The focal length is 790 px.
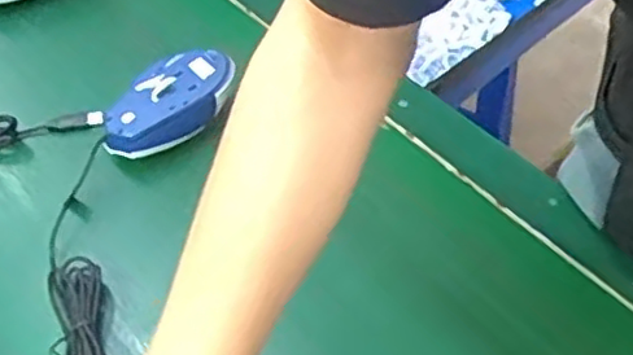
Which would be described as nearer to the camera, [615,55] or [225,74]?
[615,55]

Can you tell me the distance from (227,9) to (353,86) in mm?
674

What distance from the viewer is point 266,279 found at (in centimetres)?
37.2

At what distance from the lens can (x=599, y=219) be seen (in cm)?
54.9

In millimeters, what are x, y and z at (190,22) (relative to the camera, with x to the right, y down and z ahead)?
(-156, -192, 965)

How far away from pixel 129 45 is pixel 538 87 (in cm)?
108.5

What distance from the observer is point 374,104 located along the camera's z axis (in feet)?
1.276

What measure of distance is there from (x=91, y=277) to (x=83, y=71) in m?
0.353

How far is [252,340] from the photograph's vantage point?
36.7cm

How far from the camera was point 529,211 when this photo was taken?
615 millimetres

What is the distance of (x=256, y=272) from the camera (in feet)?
1.210

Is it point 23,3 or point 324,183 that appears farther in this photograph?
point 23,3

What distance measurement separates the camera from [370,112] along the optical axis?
38.9 centimetres

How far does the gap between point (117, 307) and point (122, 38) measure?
0.408 metres

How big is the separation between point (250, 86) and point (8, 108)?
0.486 meters

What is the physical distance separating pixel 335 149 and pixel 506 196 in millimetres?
276

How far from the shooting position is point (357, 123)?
1.267ft

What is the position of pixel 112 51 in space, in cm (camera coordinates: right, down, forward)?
(-22.7, -14.1, 86.7)

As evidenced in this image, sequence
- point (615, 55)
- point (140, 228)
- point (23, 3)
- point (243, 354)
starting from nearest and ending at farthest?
point (243, 354), point (615, 55), point (140, 228), point (23, 3)

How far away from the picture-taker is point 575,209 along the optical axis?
609 mm

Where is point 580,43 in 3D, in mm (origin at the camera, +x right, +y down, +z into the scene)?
(585, -299, 1748)

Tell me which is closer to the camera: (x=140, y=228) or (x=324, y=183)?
(x=324, y=183)

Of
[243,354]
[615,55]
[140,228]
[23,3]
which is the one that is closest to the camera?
[243,354]
